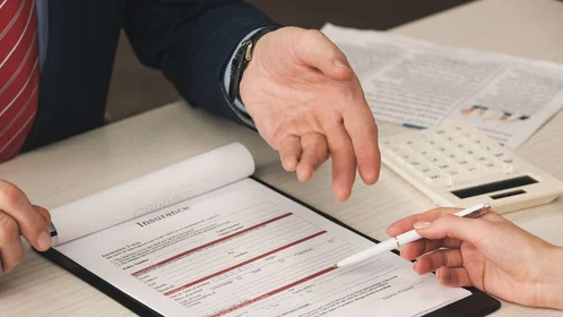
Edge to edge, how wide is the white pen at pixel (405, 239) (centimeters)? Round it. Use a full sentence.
To fit around the white pen at pixel (405, 239), the fingers should spread 1 centimeter.
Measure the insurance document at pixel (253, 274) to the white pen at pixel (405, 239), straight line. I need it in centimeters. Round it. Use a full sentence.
A straight line from the insurance document at pixel (253, 274) to the white pen at pixel (405, 239) would be 12 centimeters long.
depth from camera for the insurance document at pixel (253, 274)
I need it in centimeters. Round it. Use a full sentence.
The insurance document at pixel (253, 274) has a depth from the camera of 103 centimeters.
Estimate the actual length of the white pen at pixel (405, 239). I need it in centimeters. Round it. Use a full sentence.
The estimate for the length of the white pen at pixel (405, 239) is 13 centimeters.
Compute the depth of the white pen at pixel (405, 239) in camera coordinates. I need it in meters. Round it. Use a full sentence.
Relative to the camera, the white pen at pixel (405, 239) sits at a depth of 1.03 meters.
